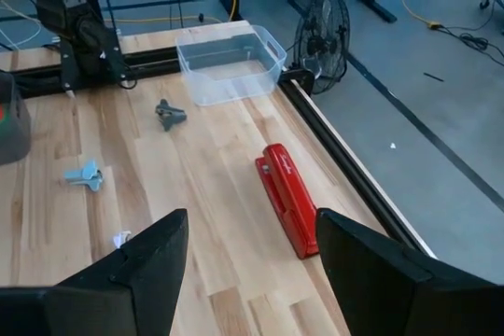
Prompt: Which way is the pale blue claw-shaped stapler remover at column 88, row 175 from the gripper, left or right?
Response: left

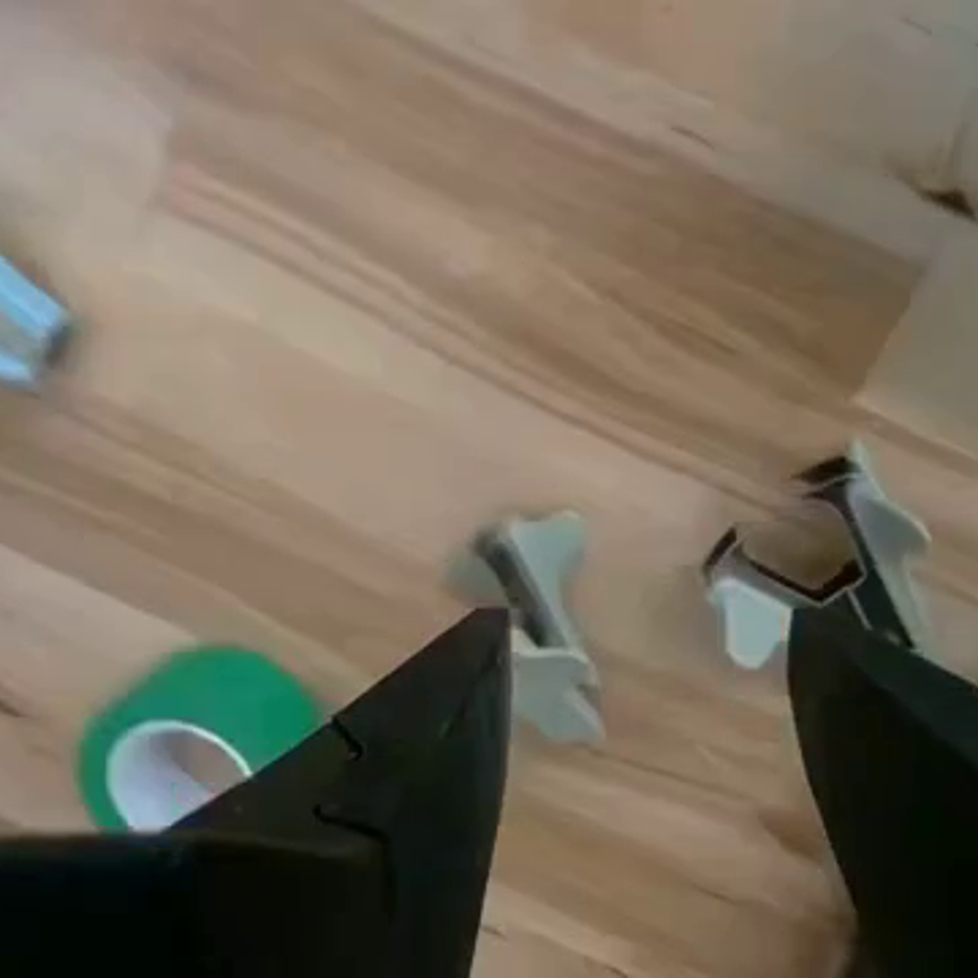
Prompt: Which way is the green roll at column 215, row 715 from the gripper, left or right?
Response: left

